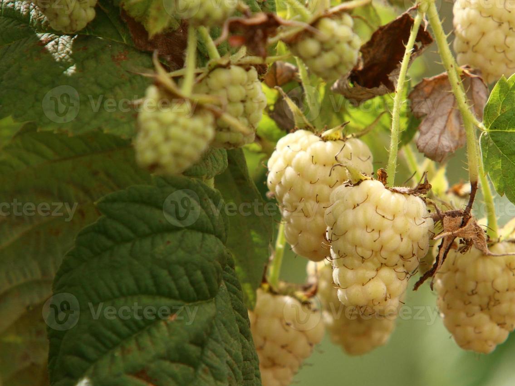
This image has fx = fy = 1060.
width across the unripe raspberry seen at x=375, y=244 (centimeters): 1.6
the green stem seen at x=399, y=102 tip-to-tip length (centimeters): 3.0
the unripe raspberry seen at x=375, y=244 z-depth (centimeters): 17.4
